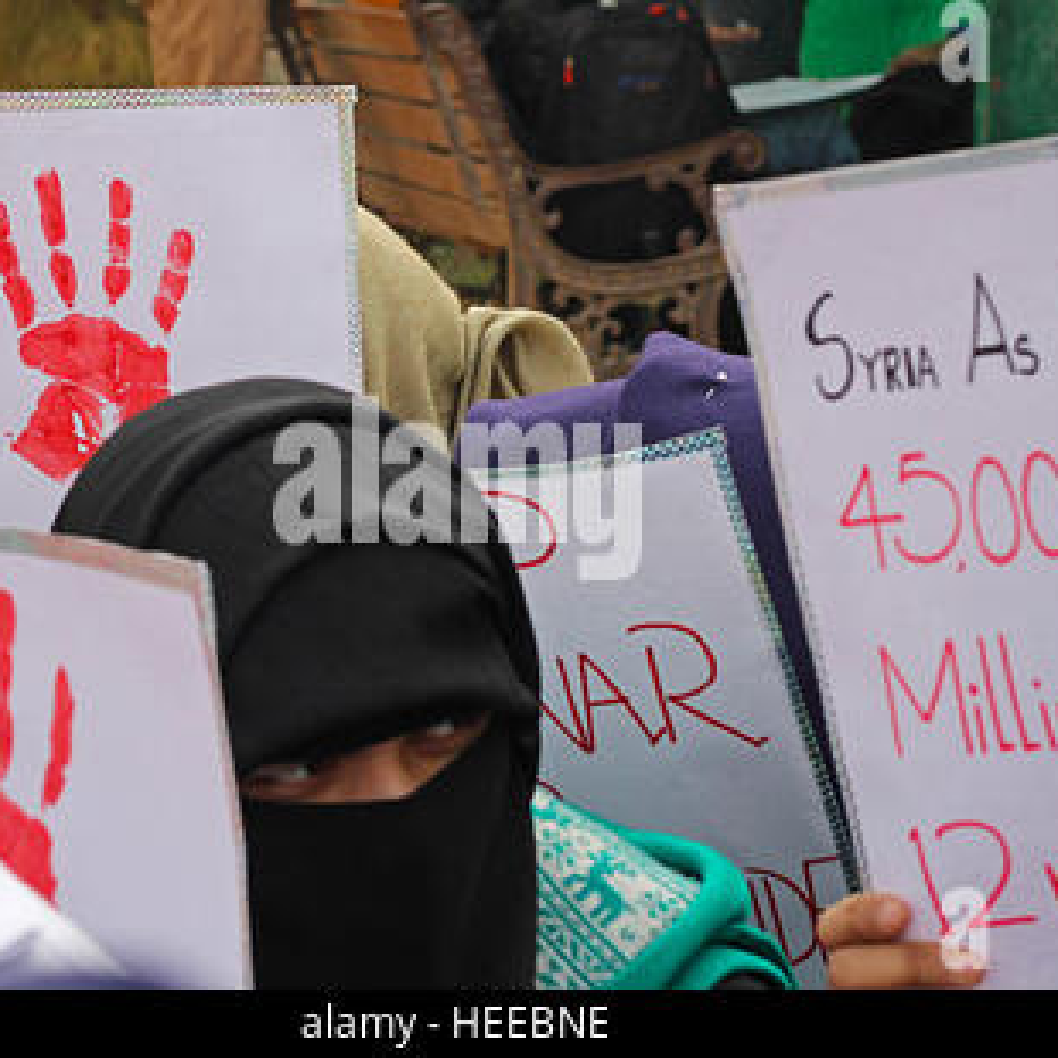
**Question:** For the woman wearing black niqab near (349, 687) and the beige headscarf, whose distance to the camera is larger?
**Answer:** The beige headscarf.

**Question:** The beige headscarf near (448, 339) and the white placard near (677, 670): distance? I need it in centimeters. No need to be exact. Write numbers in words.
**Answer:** Sixty-seven centimetres.

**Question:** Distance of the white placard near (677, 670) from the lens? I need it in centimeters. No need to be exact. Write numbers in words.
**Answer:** One hundred seventy-one centimetres.

